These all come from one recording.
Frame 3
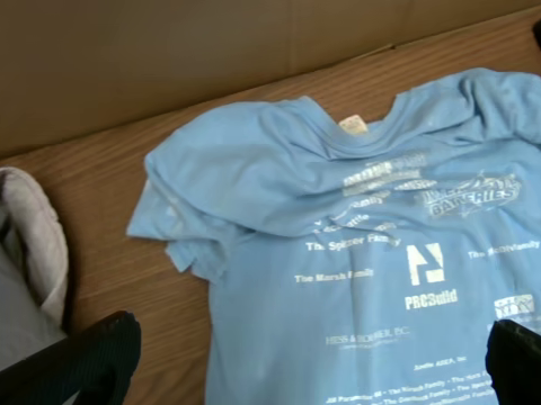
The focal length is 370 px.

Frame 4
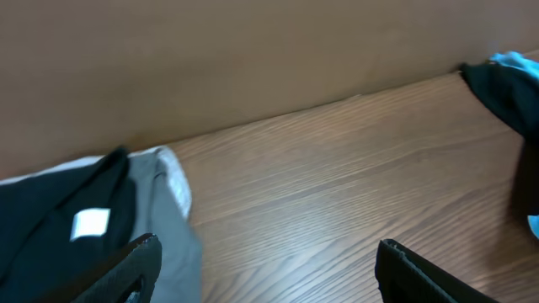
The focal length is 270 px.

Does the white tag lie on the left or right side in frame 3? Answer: right
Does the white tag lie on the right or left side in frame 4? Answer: left
